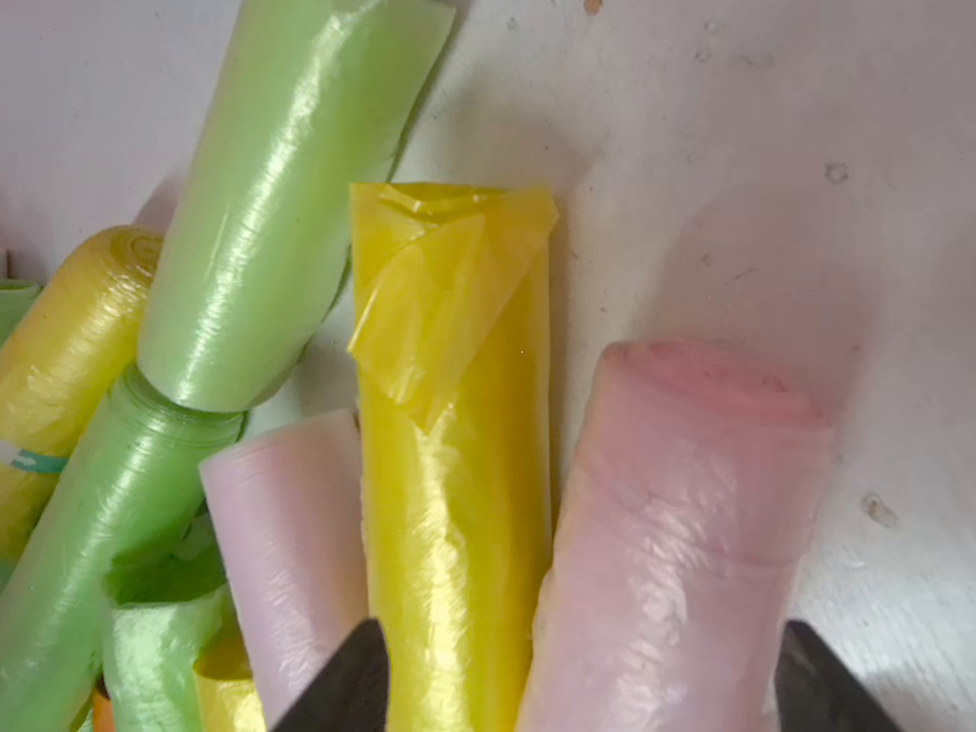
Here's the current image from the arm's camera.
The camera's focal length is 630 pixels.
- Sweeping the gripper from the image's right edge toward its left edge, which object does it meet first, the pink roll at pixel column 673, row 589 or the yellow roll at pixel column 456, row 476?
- The pink roll
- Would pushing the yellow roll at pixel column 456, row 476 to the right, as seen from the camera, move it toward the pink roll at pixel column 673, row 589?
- Yes
